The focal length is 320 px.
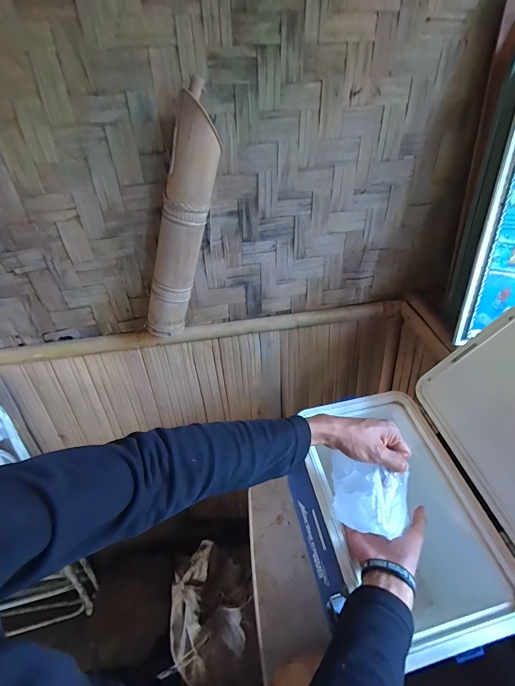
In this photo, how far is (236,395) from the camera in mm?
866

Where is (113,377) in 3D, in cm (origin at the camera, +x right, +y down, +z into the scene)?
(-35.4, 8.6, 78.7)

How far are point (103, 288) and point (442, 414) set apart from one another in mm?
716

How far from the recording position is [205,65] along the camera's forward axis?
0.49 m

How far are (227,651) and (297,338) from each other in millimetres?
907

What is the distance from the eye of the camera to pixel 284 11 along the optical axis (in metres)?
0.48

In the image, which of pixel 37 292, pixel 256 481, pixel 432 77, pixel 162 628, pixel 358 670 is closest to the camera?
pixel 358 670

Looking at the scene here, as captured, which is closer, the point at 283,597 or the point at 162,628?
the point at 283,597

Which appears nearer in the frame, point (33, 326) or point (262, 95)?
point (262, 95)

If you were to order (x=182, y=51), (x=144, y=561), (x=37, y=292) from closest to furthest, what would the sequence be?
(x=182, y=51), (x=37, y=292), (x=144, y=561)

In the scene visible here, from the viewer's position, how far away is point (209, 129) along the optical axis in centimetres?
47.3

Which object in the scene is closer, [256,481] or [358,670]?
[358,670]

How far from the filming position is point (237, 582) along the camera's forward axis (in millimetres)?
1018

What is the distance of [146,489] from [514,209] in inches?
28.16

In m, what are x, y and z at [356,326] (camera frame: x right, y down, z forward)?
(0.252, -0.043, 0.817)

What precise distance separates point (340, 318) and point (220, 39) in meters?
0.57

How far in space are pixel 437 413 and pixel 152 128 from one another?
2.297 feet

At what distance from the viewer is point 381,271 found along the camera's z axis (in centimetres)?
75.8

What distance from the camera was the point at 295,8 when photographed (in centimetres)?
47.6

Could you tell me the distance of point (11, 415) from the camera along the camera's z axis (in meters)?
0.78

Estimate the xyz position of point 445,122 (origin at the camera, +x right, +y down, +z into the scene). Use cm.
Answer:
(35.0, -41.1, 59.6)

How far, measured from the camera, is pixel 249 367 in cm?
83.6

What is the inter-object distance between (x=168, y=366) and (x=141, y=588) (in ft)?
2.86
